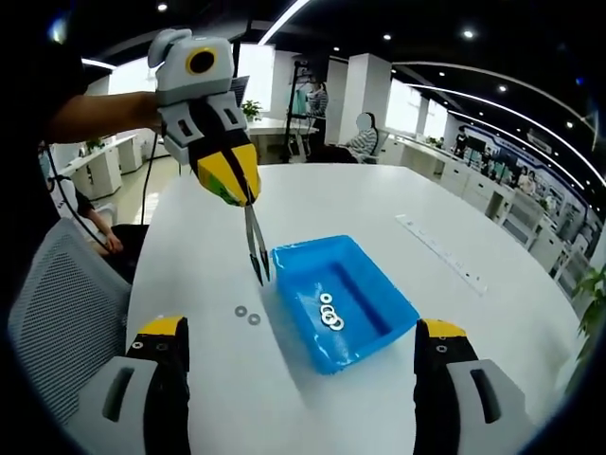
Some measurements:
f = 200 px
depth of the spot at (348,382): 0.166m
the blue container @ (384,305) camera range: 0.229m
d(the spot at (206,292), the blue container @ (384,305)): 0.238m
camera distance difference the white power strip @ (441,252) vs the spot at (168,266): 0.109m
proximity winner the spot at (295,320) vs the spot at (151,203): The spot at (295,320)
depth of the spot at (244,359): 0.178m
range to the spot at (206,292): 0.244m
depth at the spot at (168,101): 0.121m
